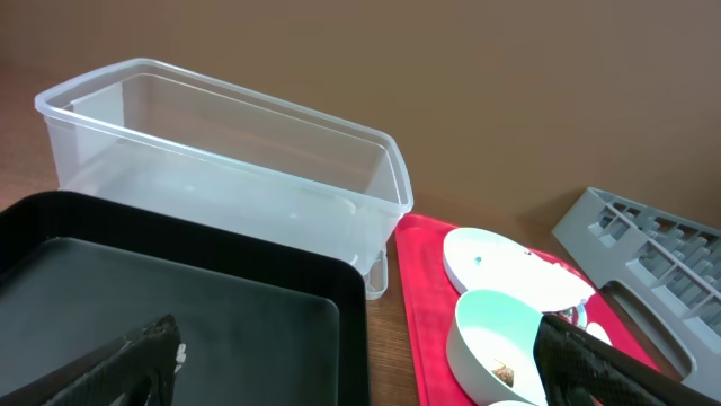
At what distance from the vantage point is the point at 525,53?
0.53 m

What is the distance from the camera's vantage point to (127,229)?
11.88 inches

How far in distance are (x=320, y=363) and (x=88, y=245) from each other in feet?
0.71

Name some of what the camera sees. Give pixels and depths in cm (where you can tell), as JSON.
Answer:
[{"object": "clear plastic rectangular tub", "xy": [225, 147]}, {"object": "shallow black rectangular tub", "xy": [169, 305], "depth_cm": 28.1}]

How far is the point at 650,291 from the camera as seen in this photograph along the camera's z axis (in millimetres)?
473

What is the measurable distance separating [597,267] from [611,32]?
346 mm

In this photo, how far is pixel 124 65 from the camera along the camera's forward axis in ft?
1.25

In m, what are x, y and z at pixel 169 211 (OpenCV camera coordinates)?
(-0.178, 0.006, 0.338)

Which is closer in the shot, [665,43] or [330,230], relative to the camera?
[330,230]

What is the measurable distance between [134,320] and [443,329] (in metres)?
0.27

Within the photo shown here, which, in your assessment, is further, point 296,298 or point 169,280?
point 296,298

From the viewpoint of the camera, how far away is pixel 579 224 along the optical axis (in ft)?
2.02

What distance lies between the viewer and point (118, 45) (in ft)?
1.71

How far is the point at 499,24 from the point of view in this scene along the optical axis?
0.51m

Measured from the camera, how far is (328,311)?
329 millimetres

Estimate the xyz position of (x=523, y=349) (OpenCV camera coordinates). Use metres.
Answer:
(0.156, 0.139, 0.349)

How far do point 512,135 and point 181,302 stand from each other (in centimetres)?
53.3

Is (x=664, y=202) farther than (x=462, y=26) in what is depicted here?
Yes
